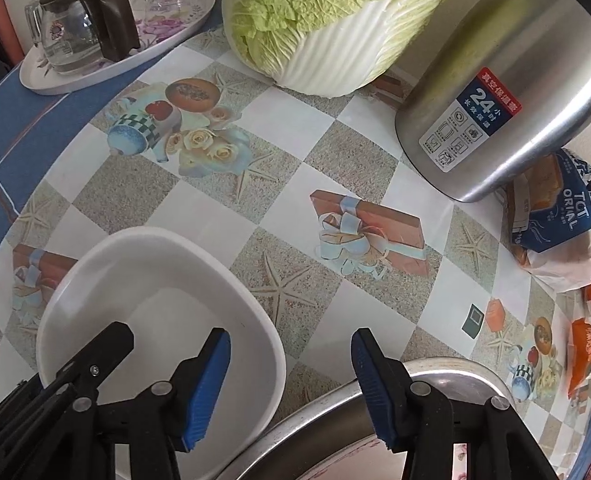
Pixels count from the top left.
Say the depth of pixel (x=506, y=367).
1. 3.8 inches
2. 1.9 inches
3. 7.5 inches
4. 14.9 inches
3. 7.5 inches
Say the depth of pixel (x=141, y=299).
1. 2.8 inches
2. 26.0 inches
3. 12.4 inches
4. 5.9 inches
4. 5.9 inches
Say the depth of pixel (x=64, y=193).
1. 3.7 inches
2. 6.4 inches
2. 6.4 inches
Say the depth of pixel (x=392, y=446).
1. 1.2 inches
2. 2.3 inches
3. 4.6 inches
2. 2.3 inches
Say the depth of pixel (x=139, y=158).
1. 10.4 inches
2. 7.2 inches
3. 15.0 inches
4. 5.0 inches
2. 7.2 inches
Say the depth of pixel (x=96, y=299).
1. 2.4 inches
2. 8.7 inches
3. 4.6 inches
3. 4.6 inches
